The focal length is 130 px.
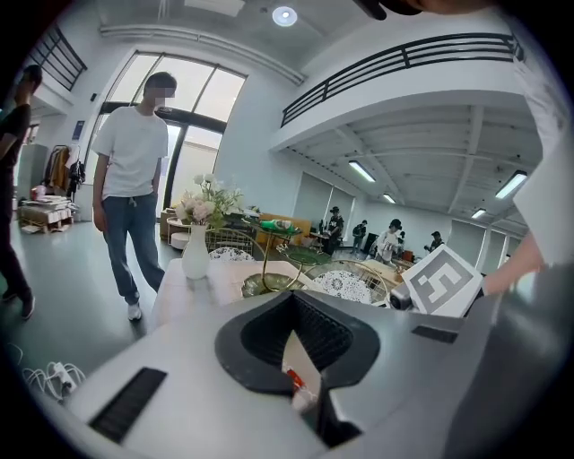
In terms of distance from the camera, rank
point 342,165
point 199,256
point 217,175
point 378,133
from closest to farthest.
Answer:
point 199,256, point 378,133, point 217,175, point 342,165

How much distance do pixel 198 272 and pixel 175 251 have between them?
1952 millimetres

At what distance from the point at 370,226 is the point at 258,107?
5733 mm

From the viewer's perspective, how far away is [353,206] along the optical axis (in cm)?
558.2

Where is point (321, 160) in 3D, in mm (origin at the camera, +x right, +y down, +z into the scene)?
(1004, -1985, 3863)

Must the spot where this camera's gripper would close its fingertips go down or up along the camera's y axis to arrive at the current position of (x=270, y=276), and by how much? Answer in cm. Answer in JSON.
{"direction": "down", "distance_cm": 15.6}

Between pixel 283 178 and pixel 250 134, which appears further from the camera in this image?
pixel 283 178

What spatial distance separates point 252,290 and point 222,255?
539 mm

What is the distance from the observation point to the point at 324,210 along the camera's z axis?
484.7cm

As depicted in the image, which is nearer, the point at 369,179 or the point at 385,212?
the point at 369,179

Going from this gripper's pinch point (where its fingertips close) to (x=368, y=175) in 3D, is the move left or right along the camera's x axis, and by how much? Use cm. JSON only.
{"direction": "right", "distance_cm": 195.0}

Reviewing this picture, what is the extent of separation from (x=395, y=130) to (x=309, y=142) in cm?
190.8

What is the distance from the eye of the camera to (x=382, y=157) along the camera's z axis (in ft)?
8.316

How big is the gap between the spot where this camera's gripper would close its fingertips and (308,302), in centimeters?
2.3

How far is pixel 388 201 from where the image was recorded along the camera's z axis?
4.759m

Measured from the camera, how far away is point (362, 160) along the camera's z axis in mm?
2855

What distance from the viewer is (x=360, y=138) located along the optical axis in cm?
214.6

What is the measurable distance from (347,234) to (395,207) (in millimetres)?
2229

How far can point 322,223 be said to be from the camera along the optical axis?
15.912ft

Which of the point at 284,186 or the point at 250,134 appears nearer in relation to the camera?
the point at 250,134

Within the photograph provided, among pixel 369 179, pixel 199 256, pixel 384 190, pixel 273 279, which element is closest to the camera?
pixel 199 256

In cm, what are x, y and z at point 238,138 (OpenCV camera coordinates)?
(-121.0, -208.3, 280.1)

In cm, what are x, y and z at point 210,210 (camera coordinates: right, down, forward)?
(-24.6, -4.8, 38.9)

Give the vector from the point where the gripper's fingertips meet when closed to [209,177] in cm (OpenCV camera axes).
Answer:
(-27.2, -21.2, 29.0)

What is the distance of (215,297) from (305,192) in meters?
4.131

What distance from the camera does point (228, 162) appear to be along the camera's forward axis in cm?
283.5

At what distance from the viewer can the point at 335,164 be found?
11.184 feet
